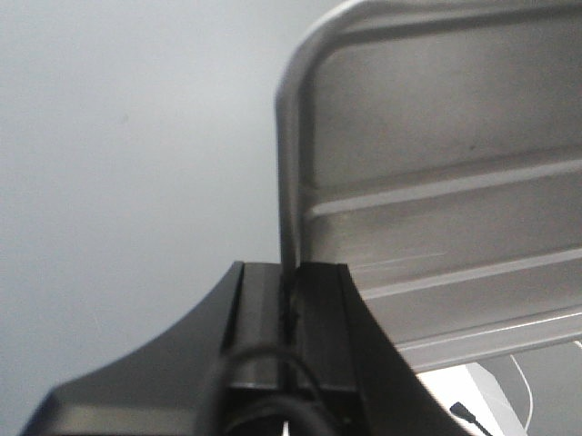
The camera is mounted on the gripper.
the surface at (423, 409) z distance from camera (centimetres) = 6.6
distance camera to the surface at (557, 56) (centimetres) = 13.0
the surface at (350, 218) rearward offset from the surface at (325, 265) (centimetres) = 2.8
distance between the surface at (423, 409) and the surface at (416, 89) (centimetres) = 8.5
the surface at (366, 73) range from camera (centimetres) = 11.7
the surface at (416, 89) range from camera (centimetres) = 12.4
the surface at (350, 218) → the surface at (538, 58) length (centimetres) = 7.0
